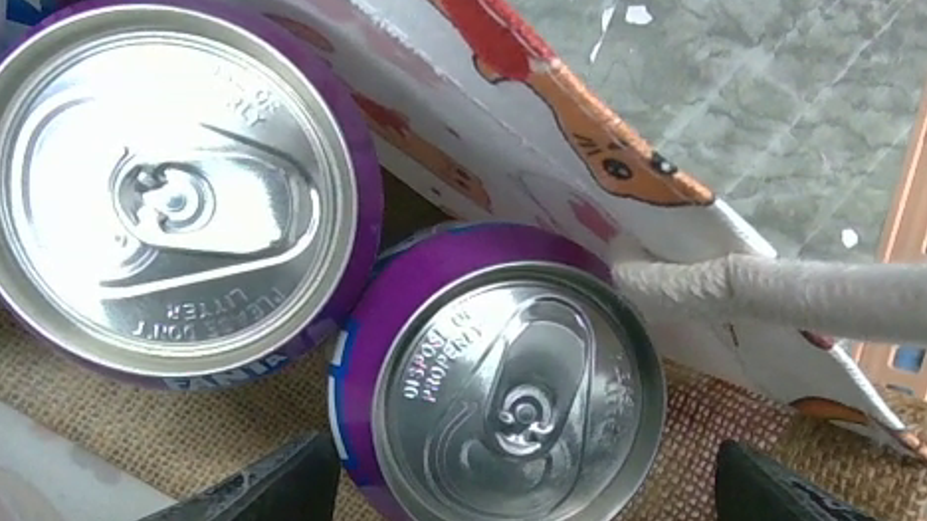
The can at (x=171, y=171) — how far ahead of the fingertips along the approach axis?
I'd say 10 mm.
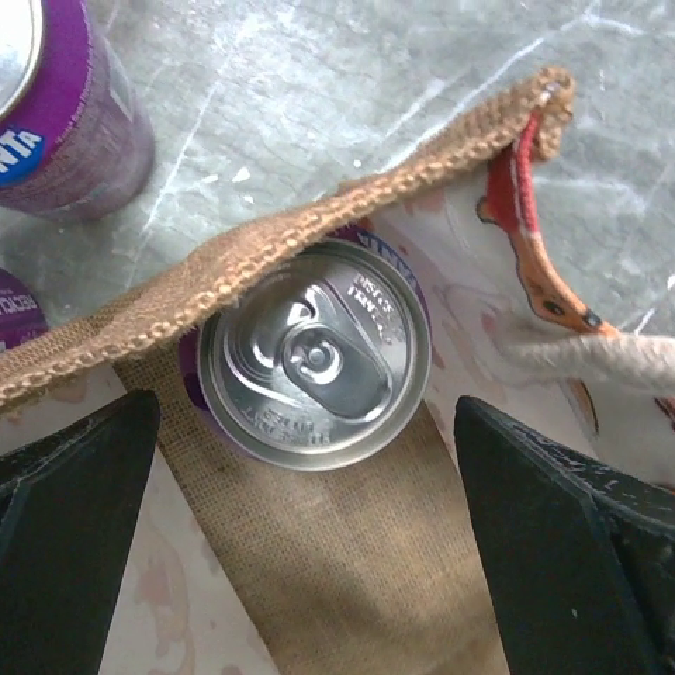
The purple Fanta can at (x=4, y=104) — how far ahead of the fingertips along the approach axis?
I'd say 28 mm.
